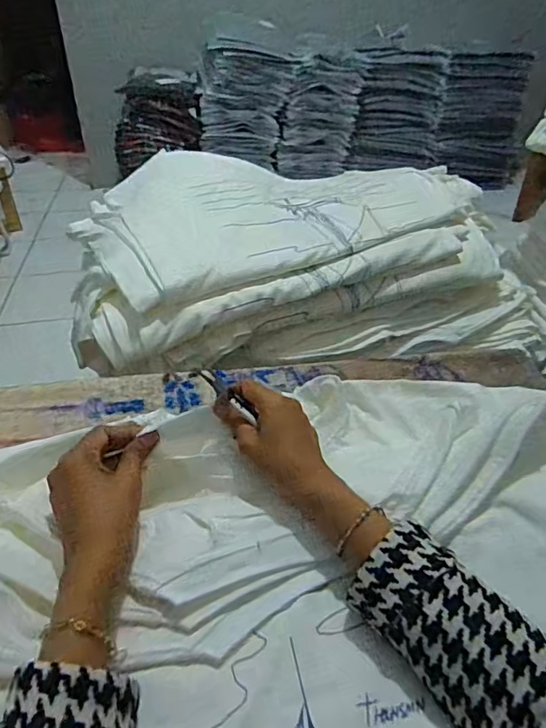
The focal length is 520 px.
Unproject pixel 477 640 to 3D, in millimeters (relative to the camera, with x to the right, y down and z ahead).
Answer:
(131, 177, 324)

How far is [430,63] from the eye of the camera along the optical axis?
6.853ft

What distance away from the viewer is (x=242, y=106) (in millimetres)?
1972

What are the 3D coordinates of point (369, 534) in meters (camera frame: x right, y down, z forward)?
(0.075, 0.132, 0.395)

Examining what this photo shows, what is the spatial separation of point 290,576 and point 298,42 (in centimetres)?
211.2

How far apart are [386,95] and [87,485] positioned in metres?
2.145

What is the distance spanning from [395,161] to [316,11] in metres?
0.653

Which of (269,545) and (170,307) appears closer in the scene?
(269,545)

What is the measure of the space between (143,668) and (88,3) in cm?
247.8

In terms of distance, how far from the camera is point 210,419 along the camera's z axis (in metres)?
0.485

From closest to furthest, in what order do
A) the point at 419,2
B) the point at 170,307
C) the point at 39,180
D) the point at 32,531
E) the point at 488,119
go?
the point at 32,531, the point at 170,307, the point at 419,2, the point at 488,119, the point at 39,180

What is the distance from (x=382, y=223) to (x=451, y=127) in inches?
72.07

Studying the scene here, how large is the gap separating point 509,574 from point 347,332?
0.429m

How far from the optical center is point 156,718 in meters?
0.345

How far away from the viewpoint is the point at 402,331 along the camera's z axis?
0.809 meters

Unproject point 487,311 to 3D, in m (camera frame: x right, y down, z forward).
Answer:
(0.361, -0.089, 0.861)

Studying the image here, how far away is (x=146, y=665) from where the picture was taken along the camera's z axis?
0.362 metres

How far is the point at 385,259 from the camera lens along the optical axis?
2.492 feet

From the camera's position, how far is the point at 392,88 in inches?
82.08

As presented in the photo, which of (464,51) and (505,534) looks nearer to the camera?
(505,534)

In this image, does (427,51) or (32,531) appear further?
(427,51)

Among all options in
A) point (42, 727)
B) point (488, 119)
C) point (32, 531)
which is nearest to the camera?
point (42, 727)

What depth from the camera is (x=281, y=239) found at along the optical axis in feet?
2.390
